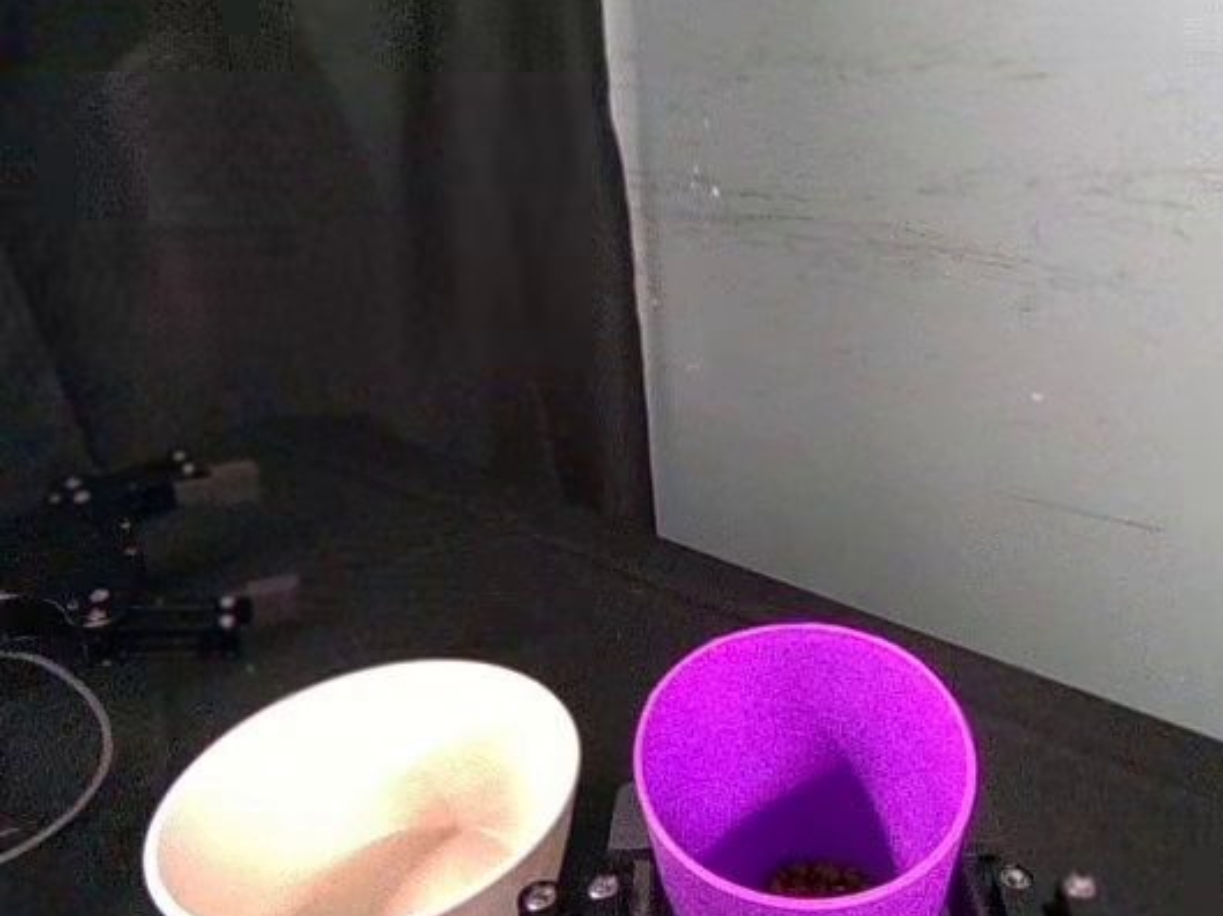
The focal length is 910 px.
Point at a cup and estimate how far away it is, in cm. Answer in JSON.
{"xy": [347, 850], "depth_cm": 34.9}
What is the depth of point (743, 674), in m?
0.158
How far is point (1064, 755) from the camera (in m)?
0.411
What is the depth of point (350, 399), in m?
0.885
